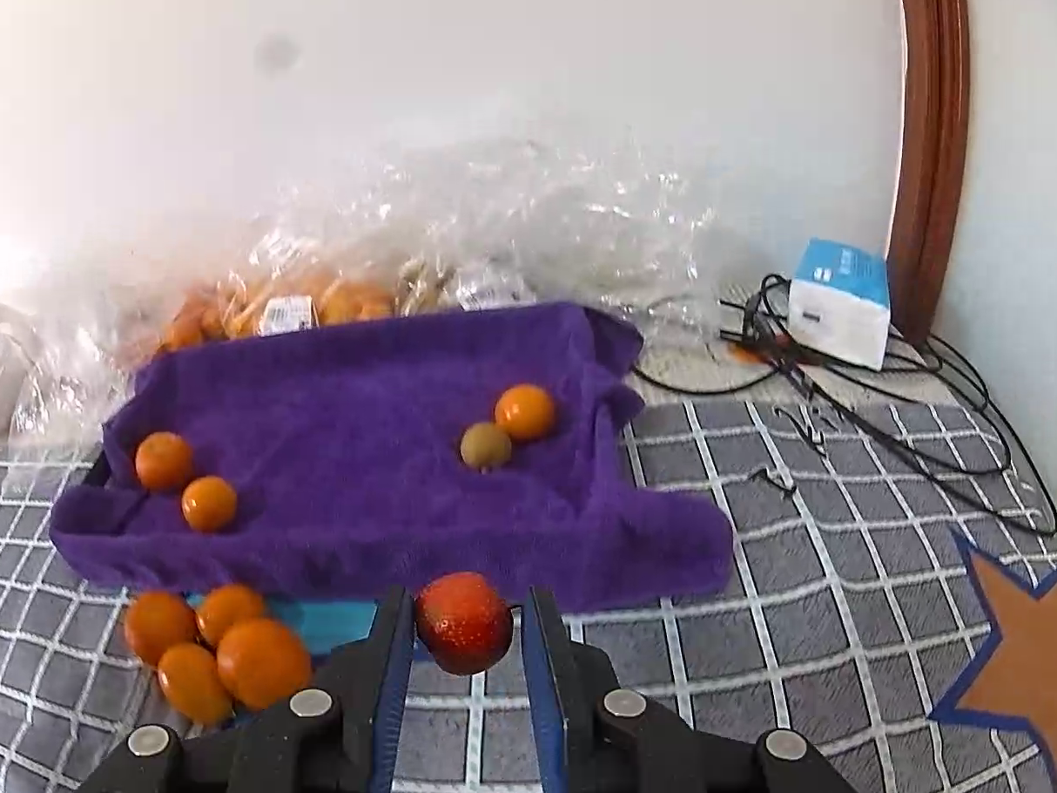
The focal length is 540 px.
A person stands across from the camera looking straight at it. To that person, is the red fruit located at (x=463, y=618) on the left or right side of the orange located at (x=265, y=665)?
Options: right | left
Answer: left
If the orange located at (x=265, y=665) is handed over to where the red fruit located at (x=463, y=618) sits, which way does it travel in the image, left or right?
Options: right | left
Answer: right
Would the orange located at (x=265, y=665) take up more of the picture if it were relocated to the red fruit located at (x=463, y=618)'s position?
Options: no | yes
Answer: yes
